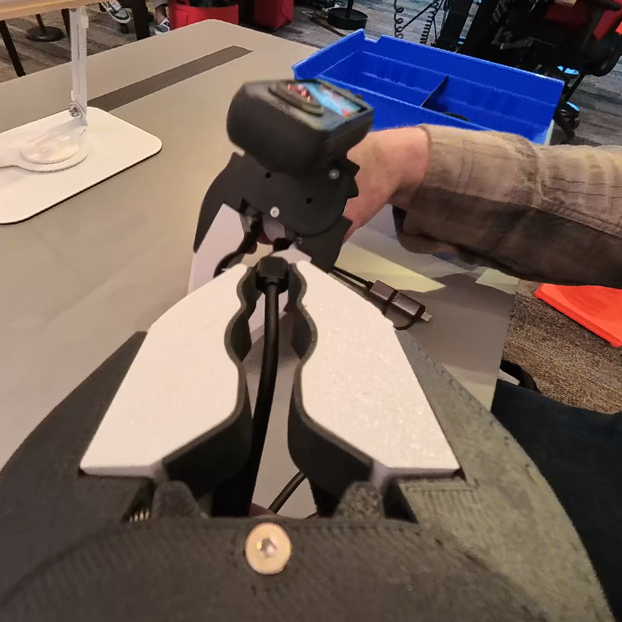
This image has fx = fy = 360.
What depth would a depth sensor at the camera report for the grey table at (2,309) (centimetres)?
26.9 centimeters.
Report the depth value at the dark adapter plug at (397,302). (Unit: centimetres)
33.9 centimeters.
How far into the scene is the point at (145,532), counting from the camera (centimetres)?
4.9 centimeters.
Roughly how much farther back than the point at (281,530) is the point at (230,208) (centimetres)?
18.0 centimeters.
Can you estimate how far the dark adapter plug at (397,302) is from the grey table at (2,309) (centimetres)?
33.6 centimeters.
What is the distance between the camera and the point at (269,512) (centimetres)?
22.2 centimeters.
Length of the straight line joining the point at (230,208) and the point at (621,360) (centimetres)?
154.3 centimeters.
